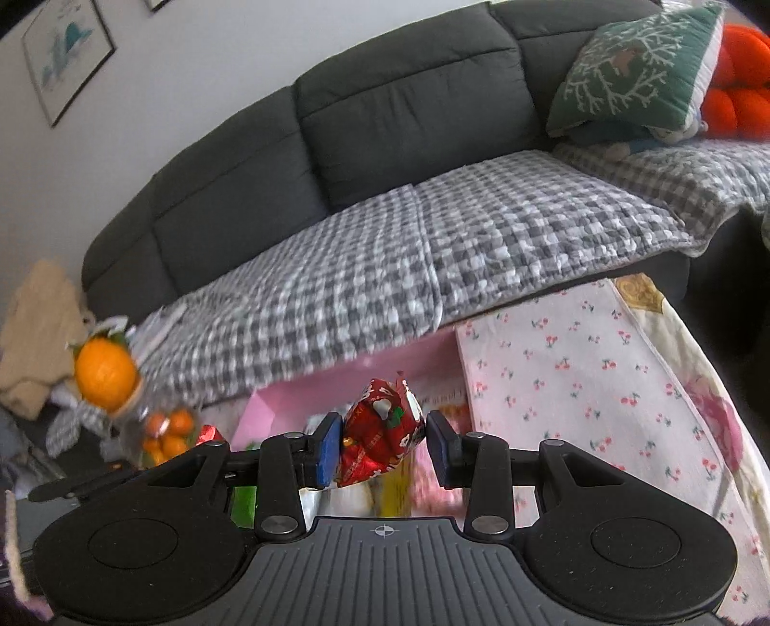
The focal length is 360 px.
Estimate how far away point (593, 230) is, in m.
0.357
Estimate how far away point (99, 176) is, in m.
1.012
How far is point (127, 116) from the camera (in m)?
0.903
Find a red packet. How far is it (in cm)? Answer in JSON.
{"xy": [383, 424], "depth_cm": 12.8}
